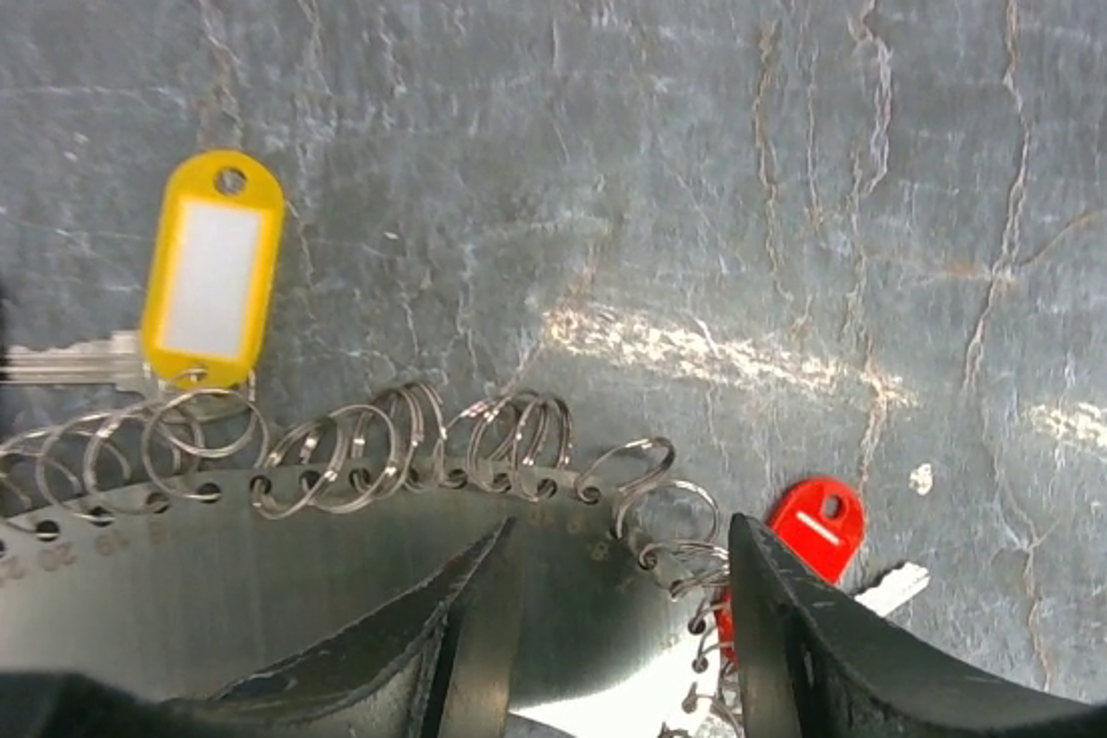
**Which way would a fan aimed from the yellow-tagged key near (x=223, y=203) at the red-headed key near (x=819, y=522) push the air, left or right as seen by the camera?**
right

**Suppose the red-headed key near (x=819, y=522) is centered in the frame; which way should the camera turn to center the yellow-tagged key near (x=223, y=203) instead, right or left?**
left

